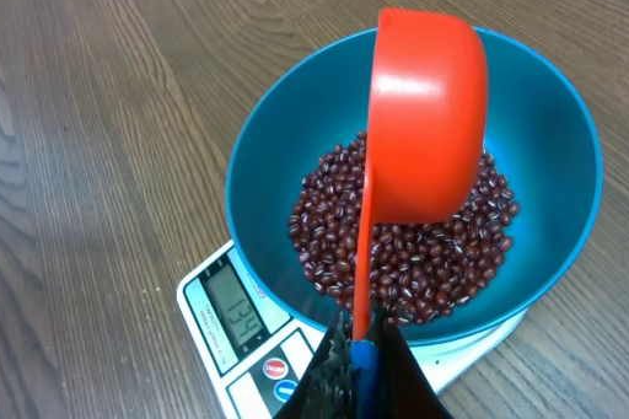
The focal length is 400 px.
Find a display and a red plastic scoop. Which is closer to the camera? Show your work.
Display: at (237, 315), depth ≈ 24.7 cm
Red plastic scoop: at (429, 81), depth ≈ 9.7 cm
Depths: 9.7 < 24.7
Closer: red plastic scoop
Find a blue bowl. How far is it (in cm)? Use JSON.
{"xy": [308, 116], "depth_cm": 23.3}
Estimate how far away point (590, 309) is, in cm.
23.1
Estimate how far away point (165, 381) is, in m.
0.252
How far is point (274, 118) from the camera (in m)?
0.216
